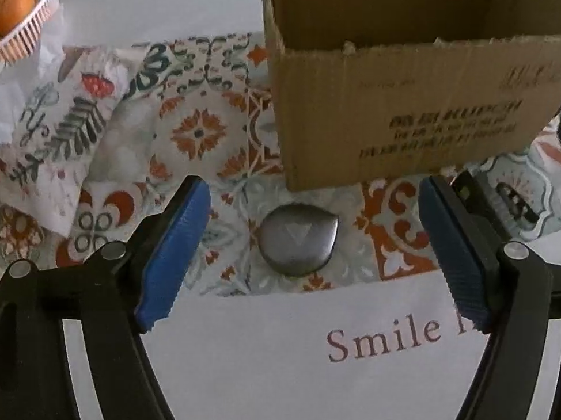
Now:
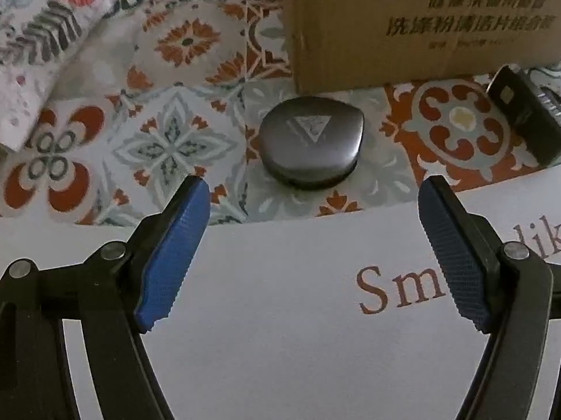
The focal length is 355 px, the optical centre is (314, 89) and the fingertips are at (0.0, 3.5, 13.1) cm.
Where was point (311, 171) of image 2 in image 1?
[296, 265]
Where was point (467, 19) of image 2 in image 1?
[430, 140]
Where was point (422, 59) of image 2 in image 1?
[393, 165]
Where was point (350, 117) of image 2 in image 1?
[327, 223]
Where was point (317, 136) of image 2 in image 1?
[301, 241]
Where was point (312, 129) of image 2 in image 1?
[297, 235]
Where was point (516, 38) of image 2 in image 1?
[480, 142]
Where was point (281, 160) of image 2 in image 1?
[275, 256]
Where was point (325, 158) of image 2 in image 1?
[307, 255]
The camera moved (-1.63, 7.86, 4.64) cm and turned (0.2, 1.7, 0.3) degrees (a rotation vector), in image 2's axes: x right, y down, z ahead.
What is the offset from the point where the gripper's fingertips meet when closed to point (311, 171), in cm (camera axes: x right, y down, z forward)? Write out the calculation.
Match in image 1: (296, 265)
Lens distortion: too large to triangulate
Estimated depth ≈ 16.7 cm
Right of the camera = (x − centre x) × depth ÷ focal length = (311 − 314) × 16.7 ÷ 355 = -0.1 cm
Down from the camera = (y − centre y) × depth ÷ focal length = (171 − 89) × 16.7 ÷ 355 = 3.9 cm
Offset = (right, down, depth) − fingertips = (-0.1, 3.9, 16.7) − (0.0, 3.5, 13.1) = (-0.1, 0.4, 3.6) cm
If I closed now, would that point be between the fingertips? no
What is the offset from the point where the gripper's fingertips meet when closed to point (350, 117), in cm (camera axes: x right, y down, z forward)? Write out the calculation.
Match in image 1: (327, 223)
Lens distortion: too large to triangulate
Estimated depth ≈ 18.6 cm
Right of the camera = (x − centre x) × depth ÷ focal length = (350 − 314) × 18.6 ÷ 355 = 1.9 cm
Down from the camera = (y − centre y) × depth ÷ focal length = (117 − 89) × 18.6 ÷ 355 = 1.5 cm
Offset = (right, down, depth) − fingertips = (1.9, 1.5, 18.6) − (0.0, 3.5, 13.1) = (1.9, -2.0, 5.5) cm
If I closed now, would that point be between the fingertips? no
